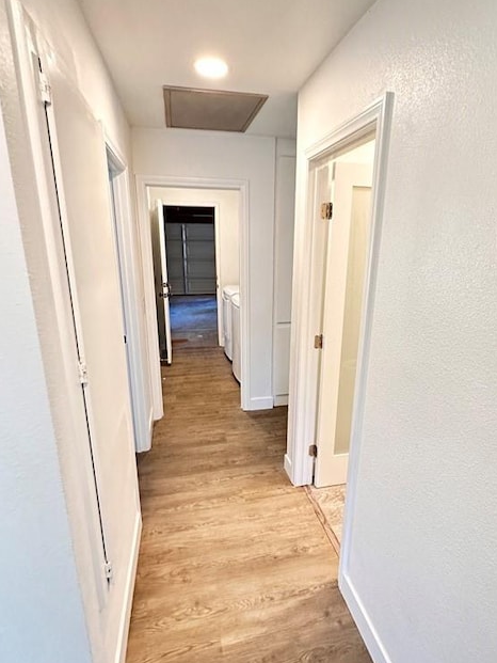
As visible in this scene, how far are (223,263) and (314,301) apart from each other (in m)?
3.73

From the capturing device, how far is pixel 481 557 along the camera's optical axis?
2.67 ft

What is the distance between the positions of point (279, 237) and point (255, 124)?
0.86 m

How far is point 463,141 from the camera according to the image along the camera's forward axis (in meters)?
0.84

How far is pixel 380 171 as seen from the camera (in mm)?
1188

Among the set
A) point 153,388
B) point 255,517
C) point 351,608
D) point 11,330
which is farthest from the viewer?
point 153,388

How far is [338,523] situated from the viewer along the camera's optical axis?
2003 millimetres

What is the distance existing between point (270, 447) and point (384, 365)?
1772 millimetres

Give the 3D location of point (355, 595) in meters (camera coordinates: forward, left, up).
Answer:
(1.47, -0.46, -1.13)

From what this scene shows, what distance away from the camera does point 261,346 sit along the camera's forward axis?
3281 mm

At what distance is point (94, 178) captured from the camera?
52.3 inches

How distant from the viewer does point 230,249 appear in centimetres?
566

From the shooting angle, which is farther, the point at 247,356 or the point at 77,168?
the point at 247,356

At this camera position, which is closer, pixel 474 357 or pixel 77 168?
pixel 474 357

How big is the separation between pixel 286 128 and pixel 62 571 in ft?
9.22

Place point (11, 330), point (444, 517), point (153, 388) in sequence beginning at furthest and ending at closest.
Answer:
point (153, 388) > point (444, 517) > point (11, 330)

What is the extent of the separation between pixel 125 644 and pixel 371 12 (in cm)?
247

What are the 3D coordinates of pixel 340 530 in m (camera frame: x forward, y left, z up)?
(1.97, -0.53, -1.13)

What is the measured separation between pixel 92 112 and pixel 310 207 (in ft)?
3.55

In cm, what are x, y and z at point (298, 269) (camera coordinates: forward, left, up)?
(214, -31, 37)

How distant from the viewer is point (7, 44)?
0.73 meters

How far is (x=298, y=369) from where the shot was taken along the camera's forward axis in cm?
217

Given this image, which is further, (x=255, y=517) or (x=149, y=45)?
(x=255, y=517)
